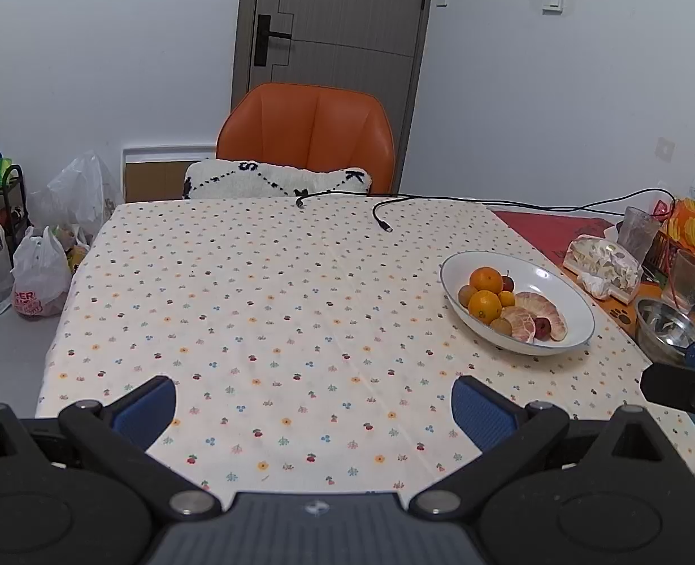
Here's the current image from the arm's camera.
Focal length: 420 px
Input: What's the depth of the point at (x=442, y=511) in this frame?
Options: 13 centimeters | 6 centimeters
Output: 6 centimeters
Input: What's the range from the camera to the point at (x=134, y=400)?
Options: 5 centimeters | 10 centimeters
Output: 10 centimeters
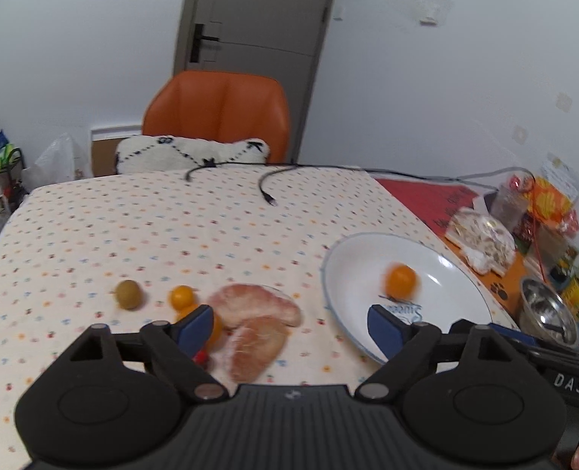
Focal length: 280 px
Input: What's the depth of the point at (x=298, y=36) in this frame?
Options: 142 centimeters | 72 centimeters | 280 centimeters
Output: 142 centimeters
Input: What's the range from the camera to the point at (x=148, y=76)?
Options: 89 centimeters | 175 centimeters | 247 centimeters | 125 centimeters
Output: 125 centimeters
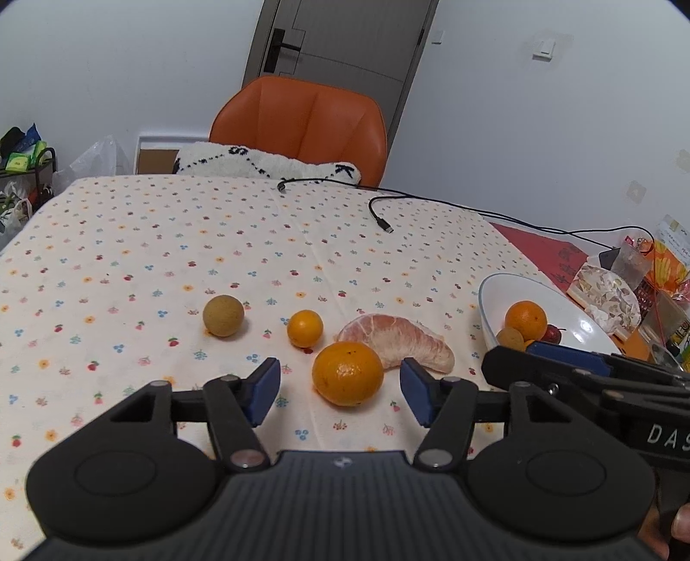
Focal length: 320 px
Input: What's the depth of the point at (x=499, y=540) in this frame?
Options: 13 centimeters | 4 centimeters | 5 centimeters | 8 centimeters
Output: 4 centimeters
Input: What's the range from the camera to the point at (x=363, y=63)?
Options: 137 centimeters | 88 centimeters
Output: 137 centimeters
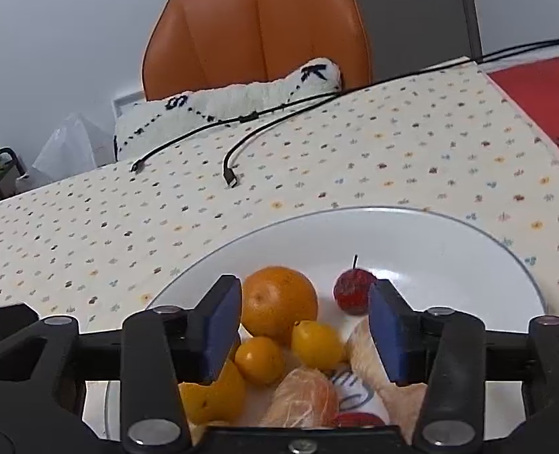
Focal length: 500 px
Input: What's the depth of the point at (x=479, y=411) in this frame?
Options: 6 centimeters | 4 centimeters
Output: 6 centimeters
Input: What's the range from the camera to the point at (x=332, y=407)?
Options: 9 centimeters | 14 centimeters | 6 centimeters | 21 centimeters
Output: 21 centimeters
